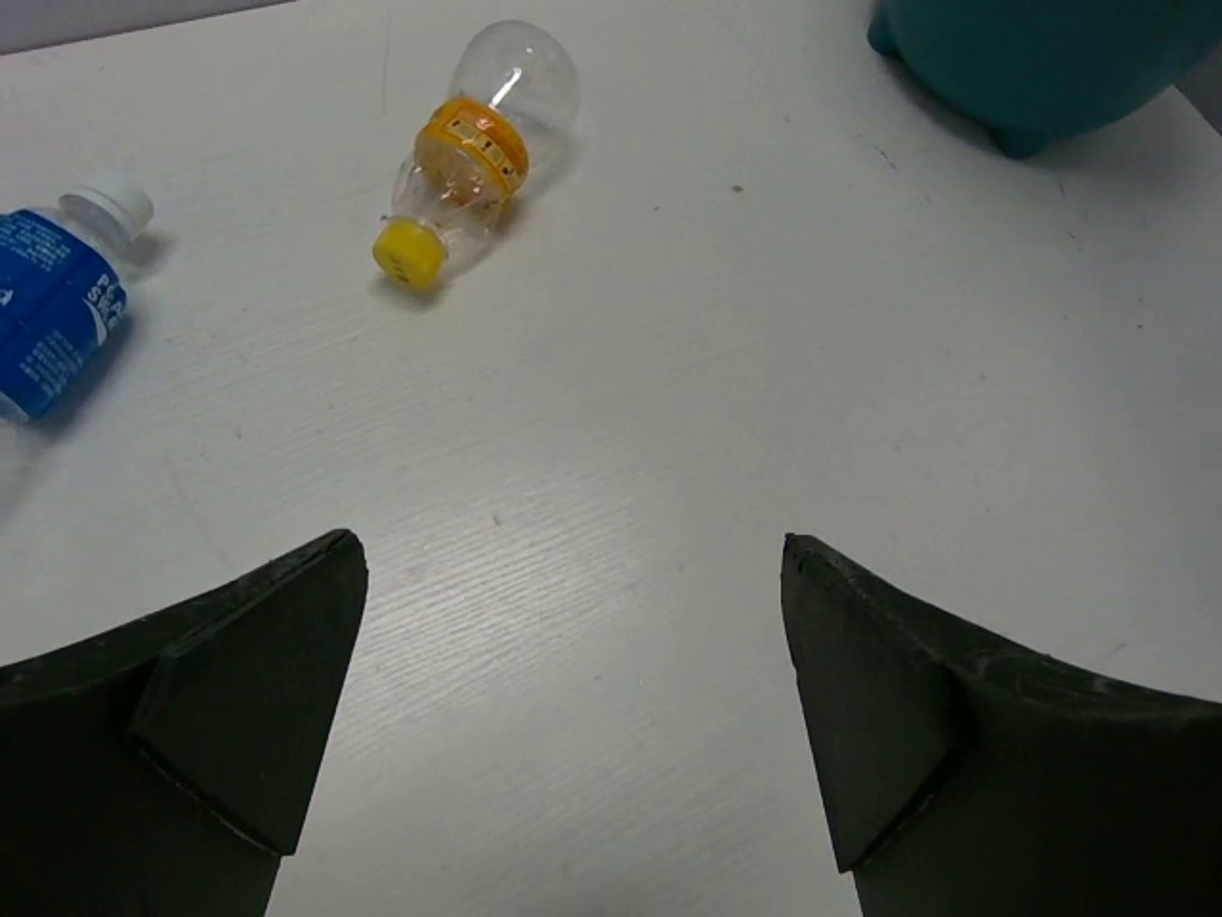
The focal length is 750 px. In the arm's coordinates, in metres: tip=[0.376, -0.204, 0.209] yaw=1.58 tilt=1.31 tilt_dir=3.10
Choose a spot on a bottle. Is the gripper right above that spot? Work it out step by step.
Bottle: pixel (503, 125)
Going straight down, the gripper lands at: (504, 686)
Gap right in the picture ≈ -0.019 m
Gap up in the picture ≈ 0.260 m
Picture right, in the arm's axes = (cos(yaw), sin(yaw)) = (cos(1.58), sin(1.58)) = (-0.009, 1.000)
Picture up, in the arm's axes = (-sin(yaw), cos(yaw)) = (-1.000, -0.009)
Move = gap right × picture right + gap up × picture up = -0.019 × (-0.009, 1.000) + 0.260 × (-1.000, -0.009) = (-0.260, -0.021) m
Target = tip + move = (0.376, -0.204) + (-0.260, -0.021) = (0.116, -0.225) m
Distance to move = √((-0.260)² + (-0.021)²) = 0.261 m
Lined up (within 0.02 m)? 0.261 ≥ 0.02, so no
